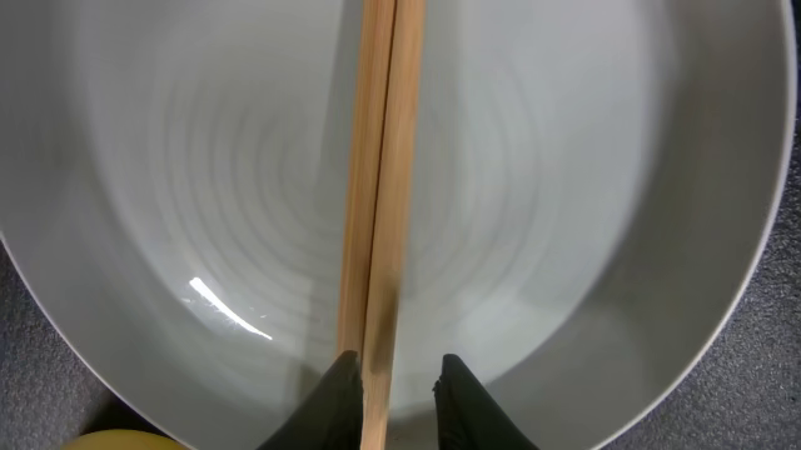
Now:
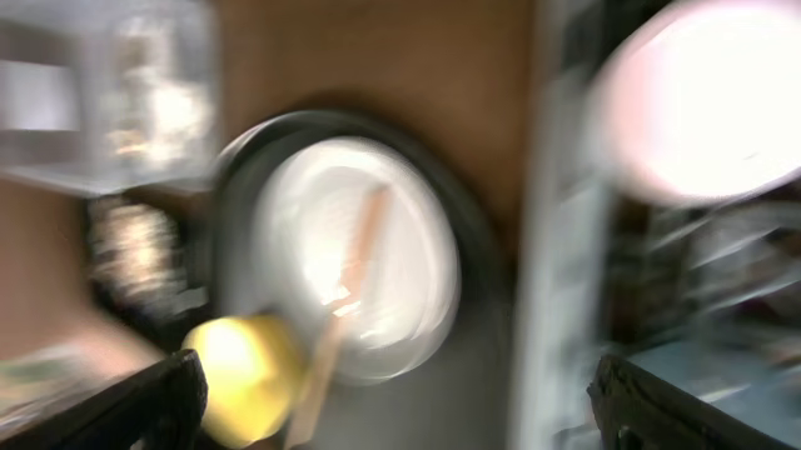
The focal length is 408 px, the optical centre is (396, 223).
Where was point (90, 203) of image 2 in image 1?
out of view
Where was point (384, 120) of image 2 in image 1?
out of view
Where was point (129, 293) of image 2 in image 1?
out of view
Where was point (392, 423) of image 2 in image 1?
out of view
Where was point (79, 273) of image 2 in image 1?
out of view
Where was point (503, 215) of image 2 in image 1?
out of view
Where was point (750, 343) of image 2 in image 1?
out of view
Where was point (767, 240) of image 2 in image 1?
out of view
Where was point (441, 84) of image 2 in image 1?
out of view
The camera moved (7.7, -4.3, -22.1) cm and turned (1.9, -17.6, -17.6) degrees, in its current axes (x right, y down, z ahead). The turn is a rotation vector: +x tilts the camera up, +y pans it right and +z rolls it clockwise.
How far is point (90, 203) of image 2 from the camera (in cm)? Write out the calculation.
Same point in image 1: out of view, so can't triangulate
Estimated depth ≈ 53.5 cm
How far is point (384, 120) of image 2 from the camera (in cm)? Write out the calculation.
Same point in image 1: out of view, so can't triangulate
Estimated depth ≈ 29.7 cm
